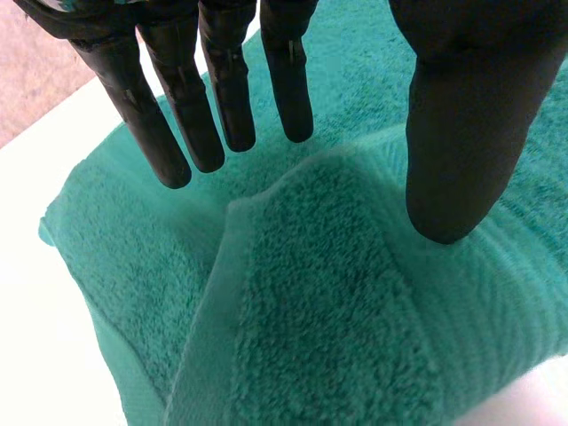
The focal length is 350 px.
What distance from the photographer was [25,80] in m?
0.472

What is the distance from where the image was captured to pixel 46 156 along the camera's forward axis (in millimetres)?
405

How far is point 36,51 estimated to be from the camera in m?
0.465

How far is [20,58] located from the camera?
45.9 cm

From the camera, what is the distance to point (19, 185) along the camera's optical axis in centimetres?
37.7

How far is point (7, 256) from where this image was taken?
0.292 metres

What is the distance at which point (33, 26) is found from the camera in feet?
1.485

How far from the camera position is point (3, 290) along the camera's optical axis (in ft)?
0.893

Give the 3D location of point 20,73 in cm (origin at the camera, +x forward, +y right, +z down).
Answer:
(46.6, -35.6, -19.3)

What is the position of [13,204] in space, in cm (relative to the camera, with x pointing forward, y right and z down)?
(35.1, -27.6, -1.2)

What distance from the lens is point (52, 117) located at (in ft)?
1.566
